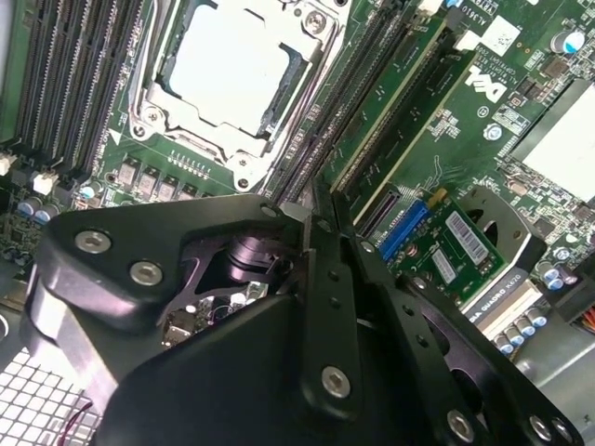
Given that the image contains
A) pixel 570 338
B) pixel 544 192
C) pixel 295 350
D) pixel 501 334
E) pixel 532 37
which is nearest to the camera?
pixel 295 350

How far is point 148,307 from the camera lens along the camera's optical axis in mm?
68

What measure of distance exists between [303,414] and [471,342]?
0.207 feet

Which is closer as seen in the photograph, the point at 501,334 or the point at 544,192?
the point at 544,192

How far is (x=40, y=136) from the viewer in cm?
17.7

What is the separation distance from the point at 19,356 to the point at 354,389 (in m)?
0.193

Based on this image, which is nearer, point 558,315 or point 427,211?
point 427,211

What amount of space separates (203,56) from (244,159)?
49mm

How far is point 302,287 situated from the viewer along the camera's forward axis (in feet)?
0.305

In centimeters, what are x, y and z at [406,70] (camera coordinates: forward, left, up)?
(14.1, -4.3, 5.8)

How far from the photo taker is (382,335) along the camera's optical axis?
0.305 feet

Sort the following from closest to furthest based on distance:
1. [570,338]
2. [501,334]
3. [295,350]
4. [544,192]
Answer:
[295,350] → [544,192] → [570,338] → [501,334]

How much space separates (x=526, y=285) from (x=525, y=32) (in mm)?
131

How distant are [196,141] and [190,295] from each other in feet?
0.310

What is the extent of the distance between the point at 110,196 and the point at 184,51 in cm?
8.9

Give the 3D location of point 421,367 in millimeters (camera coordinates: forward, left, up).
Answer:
(77, -27, -31)

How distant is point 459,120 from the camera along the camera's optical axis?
0.567 ft

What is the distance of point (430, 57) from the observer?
15.8 centimetres

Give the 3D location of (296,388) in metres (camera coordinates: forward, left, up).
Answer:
(0.064, 0.000, -0.029)

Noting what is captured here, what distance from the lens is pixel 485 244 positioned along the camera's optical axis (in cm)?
13.9

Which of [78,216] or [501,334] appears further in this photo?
[501,334]

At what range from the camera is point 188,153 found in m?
0.184

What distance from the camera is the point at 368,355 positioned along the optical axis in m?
0.086
